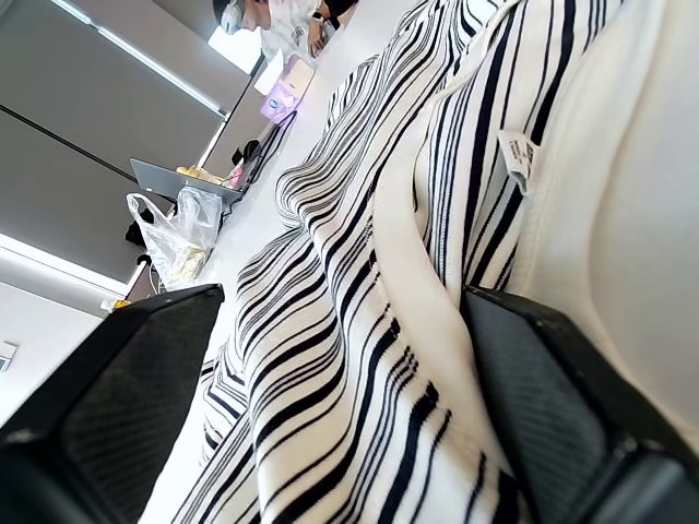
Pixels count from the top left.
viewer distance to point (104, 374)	5.6 cm.
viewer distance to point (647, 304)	7.4 cm.
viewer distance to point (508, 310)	7.3 cm.
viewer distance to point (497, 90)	11.8 cm.
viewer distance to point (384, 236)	11.8 cm.
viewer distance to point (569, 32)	11.9 cm.
